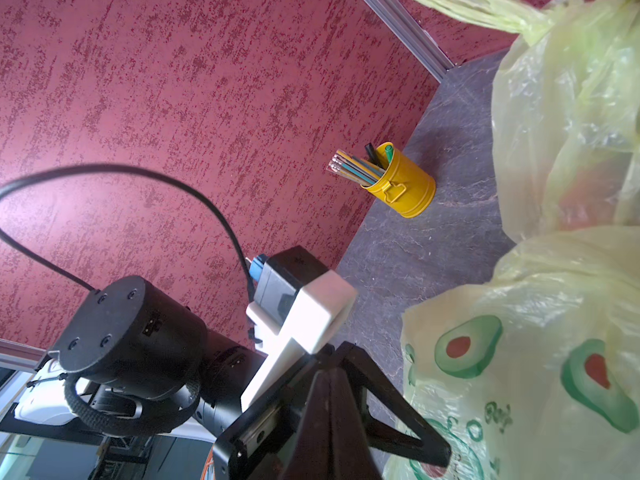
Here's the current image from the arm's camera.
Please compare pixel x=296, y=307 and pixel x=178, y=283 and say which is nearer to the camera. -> pixel x=296, y=307
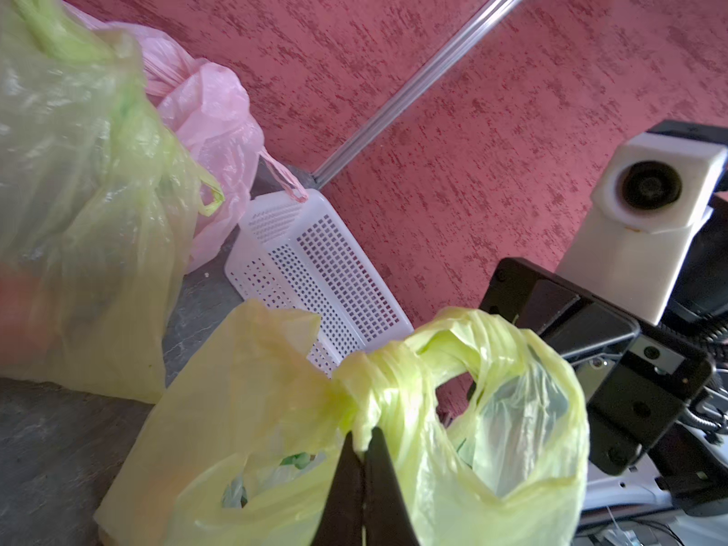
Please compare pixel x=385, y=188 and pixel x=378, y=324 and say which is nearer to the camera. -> pixel x=378, y=324
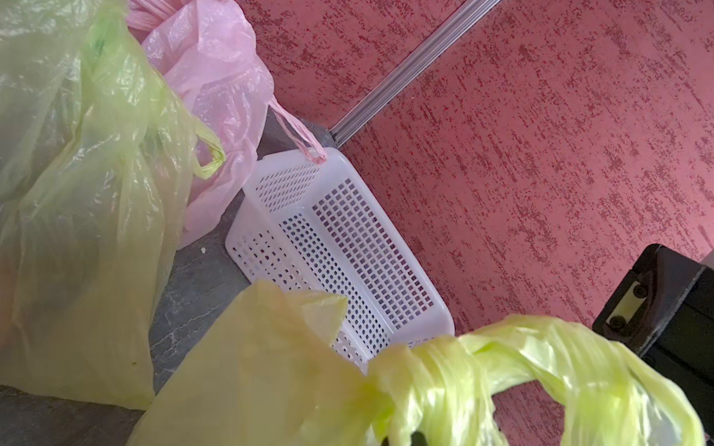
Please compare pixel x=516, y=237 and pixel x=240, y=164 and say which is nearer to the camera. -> pixel x=240, y=164
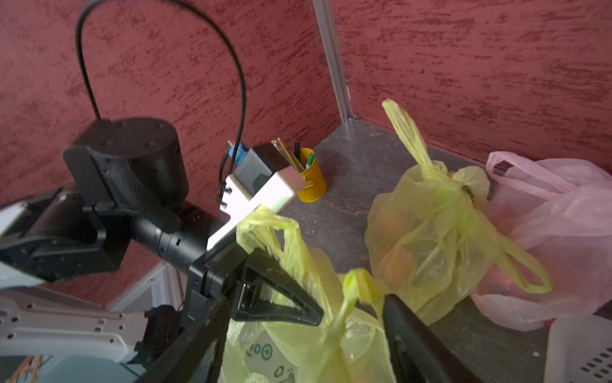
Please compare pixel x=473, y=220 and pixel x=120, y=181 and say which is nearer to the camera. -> pixel x=120, y=181
